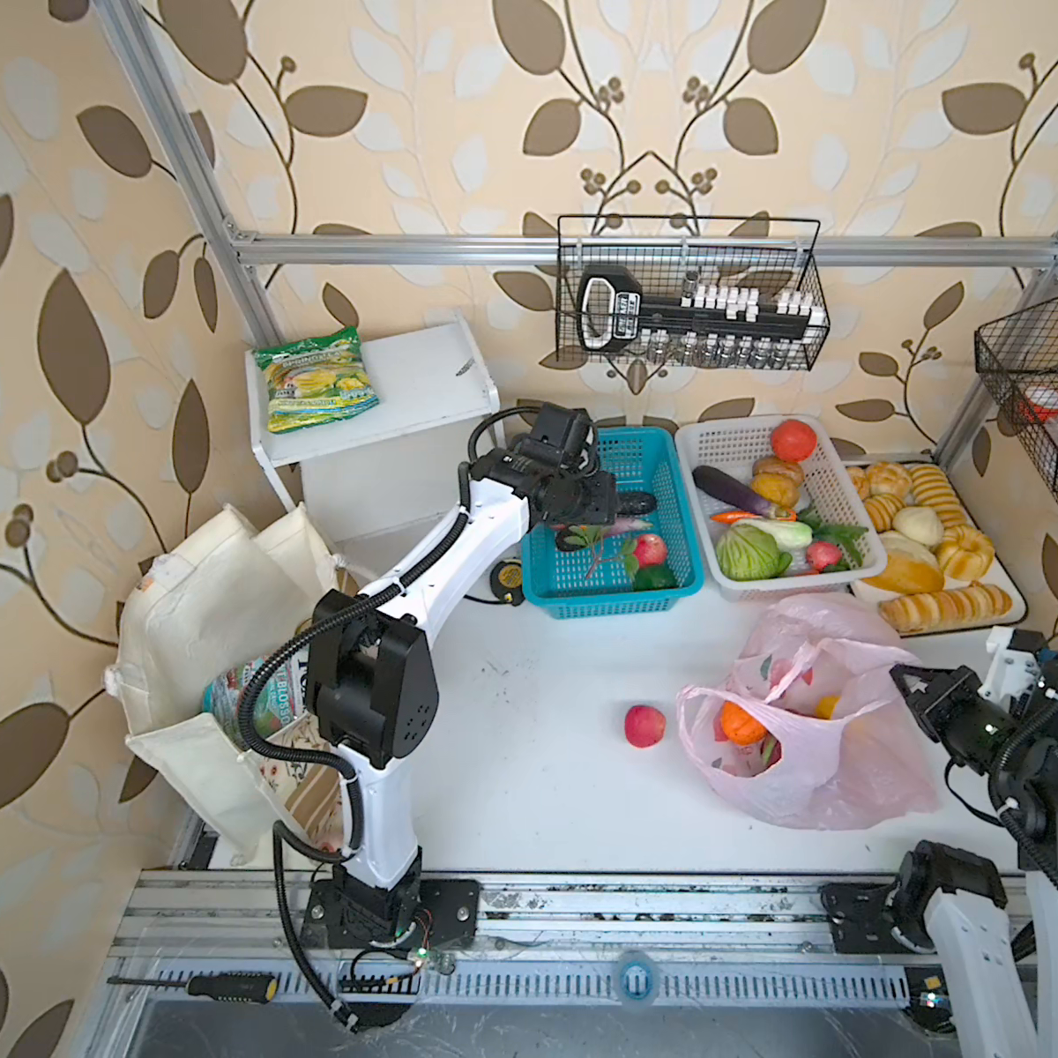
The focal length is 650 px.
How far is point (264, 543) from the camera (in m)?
0.765
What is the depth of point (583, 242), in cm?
92.4
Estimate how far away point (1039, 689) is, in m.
0.543
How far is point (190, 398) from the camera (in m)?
0.878
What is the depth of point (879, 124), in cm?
82.4
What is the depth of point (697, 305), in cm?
83.4
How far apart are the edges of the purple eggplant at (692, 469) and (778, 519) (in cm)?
17.9
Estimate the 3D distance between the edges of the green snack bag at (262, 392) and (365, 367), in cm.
12.7
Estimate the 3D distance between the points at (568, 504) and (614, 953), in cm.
50.9
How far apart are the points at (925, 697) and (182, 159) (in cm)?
107.6
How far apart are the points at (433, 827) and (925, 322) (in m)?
1.052
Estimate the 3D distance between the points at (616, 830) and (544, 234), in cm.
81.0
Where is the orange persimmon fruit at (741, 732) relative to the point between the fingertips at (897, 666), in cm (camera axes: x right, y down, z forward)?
-15.1, 10.7, 10.4
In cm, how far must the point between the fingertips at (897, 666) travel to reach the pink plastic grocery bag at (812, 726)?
12.7
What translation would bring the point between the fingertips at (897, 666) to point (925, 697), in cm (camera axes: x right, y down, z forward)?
-2.1, 0.7, -10.4
